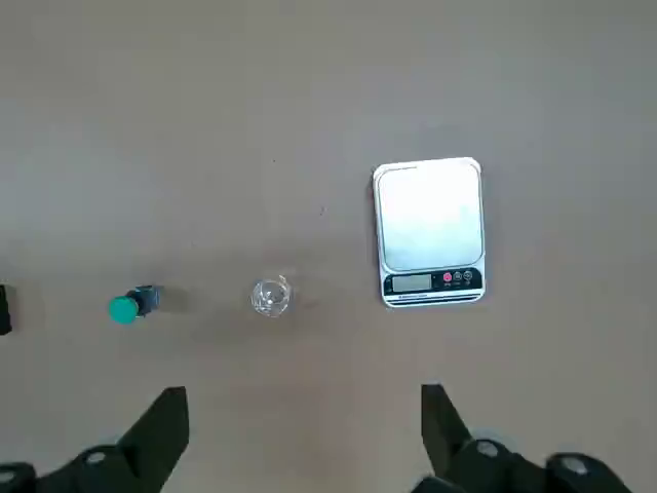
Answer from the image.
point 473,396 camera range: 23.6 in
estimated depth of point 320,239: 22.9 in
point 371,105 observed depth: 21.8 in
point 364,213 depth value: 22.6 in
depth at point 224,118: 22.3 in
